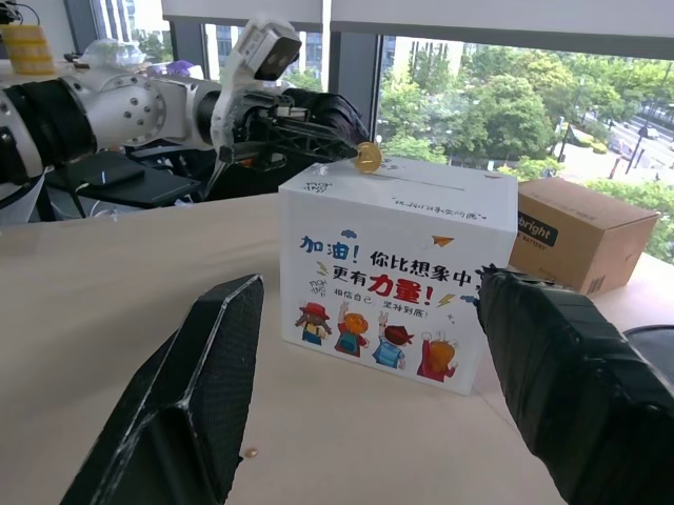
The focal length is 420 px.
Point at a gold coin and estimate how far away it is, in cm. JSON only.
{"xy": [369, 160], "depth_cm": 32.5}
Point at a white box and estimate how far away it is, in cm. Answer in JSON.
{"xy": [394, 242], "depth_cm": 27.7}
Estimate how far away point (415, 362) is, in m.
0.306
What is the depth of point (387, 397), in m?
0.310
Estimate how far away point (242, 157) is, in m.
0.325
